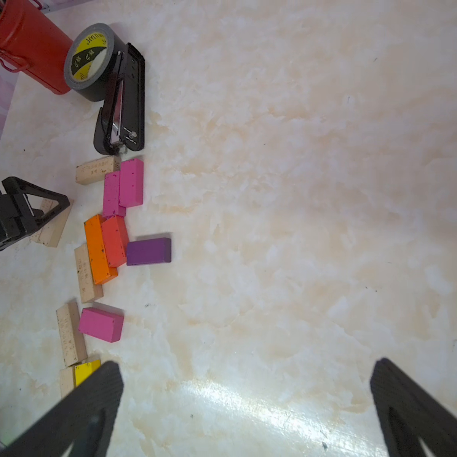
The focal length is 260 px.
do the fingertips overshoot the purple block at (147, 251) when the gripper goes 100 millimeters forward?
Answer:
no
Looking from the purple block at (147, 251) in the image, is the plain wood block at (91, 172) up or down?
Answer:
up
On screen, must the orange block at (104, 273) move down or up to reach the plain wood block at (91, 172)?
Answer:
up
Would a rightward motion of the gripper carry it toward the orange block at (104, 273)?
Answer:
no
